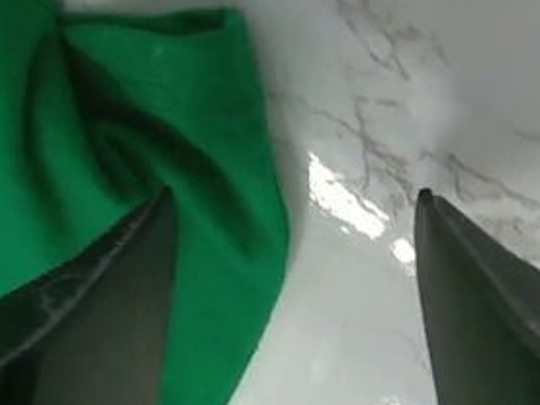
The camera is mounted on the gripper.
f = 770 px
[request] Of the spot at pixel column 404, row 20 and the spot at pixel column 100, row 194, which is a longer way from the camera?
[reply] The spot at pixel column 100, row 194.
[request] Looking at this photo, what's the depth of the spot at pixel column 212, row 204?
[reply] 16.9 cm.
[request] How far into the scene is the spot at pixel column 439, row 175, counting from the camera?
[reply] 15.3 cm.
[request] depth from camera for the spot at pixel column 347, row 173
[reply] 16.0 cm.
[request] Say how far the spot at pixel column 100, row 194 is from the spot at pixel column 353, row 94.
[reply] 6.1 cm.
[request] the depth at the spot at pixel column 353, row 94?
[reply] 14.7 cm.
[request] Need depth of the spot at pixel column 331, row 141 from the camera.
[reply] 15.6 cm.
